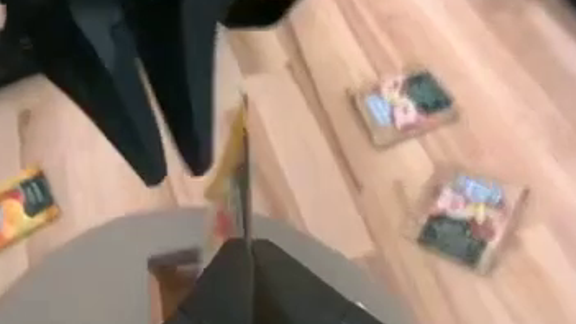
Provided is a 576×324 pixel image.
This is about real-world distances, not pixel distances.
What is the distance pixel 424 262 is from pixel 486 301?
1.84 inches

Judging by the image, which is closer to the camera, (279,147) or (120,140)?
(120,140)

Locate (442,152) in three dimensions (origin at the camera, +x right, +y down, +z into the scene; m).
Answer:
(0.121, -0.008, 0.455)

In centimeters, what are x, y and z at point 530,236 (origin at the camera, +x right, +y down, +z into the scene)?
(17.1, 5.3, 41.2)

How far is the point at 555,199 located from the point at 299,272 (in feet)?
1.27

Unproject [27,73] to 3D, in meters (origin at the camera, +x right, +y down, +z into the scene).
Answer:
(-0.281, -0.096, 0.538)

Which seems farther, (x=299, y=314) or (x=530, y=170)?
(x=530, y=170)

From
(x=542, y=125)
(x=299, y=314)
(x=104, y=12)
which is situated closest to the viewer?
(x=299, y=314)

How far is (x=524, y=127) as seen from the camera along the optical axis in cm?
46.1

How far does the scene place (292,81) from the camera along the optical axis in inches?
19.95

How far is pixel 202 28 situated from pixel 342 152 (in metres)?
0.29

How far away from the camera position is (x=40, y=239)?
17.15 inches

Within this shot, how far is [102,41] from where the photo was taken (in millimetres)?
158

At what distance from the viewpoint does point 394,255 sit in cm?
41.0

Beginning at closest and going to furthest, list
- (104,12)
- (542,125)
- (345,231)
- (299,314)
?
(299,314), (104,12), (345,231), (542,125)

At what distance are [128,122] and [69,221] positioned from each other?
32.3cm

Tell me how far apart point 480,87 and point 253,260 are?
1.420 ft

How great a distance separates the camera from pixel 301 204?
0.44m

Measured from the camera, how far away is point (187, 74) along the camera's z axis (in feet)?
0.58

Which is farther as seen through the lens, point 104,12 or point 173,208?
point 173,208

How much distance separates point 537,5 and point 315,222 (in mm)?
296

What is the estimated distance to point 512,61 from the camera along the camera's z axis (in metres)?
0.50

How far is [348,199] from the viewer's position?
1.432 feet
